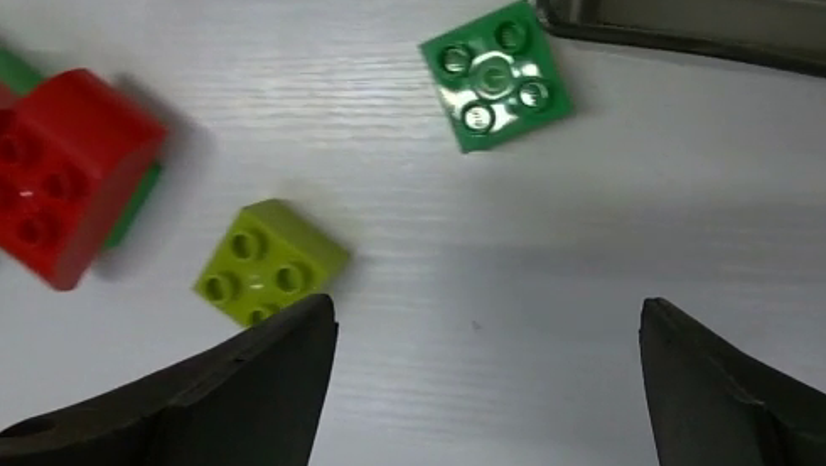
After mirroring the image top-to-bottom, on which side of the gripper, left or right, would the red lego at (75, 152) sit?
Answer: Left.
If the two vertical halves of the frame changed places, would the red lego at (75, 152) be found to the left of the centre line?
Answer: No.
